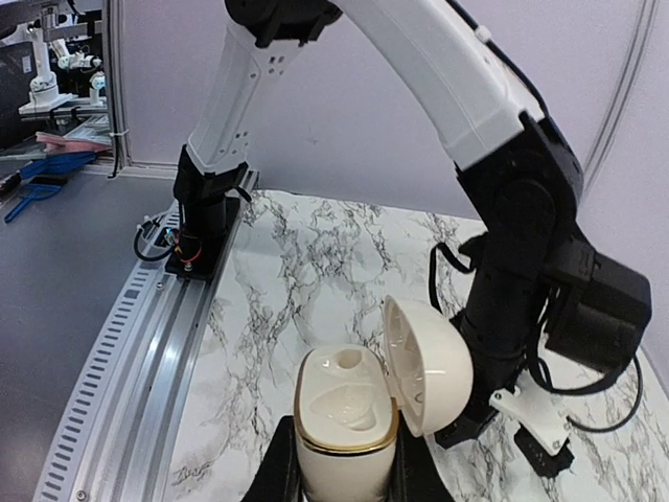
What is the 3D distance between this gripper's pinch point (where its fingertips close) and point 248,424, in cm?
25.8

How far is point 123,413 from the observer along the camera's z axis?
291mm

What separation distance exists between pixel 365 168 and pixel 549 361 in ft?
1.578

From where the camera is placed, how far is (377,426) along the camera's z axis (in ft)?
0.215

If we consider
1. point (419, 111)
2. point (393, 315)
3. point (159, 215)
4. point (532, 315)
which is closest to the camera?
point (393, 315)

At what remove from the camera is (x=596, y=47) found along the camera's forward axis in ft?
1.679

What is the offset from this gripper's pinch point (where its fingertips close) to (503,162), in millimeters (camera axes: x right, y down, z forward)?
(95, -98, 80)

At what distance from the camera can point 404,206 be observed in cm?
75.1

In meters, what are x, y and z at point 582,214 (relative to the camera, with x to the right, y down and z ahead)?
(0.611, -0.080, 0.703)

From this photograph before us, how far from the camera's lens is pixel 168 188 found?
0.619 m

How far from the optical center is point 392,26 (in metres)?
0.186

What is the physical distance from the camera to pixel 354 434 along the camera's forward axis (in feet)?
0.207

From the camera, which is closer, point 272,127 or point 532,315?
point 532,315

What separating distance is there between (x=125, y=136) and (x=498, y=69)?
696 millimetres

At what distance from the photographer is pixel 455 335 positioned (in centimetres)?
7.1

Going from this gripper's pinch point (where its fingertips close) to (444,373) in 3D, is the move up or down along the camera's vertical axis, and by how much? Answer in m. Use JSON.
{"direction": "up", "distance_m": 0.028}

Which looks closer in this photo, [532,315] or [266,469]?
[266,469]

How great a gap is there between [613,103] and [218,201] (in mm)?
835

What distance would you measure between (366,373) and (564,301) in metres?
0.170

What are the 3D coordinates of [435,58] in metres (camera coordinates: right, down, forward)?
(0.062, -0.108, 0.178)

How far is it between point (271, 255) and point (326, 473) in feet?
1.502

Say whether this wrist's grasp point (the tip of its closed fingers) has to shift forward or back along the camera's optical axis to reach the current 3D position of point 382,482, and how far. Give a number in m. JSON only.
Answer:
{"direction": "back", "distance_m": 0.027}

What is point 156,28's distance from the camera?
0.514 meters

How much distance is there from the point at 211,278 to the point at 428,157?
47.4cm

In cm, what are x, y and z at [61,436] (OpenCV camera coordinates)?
(-25.9, 18.4, 25.2)

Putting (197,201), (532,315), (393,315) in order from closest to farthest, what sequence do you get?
(393,315) → (532,315) → (197,201)

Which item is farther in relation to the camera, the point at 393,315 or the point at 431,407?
the point at 393,315
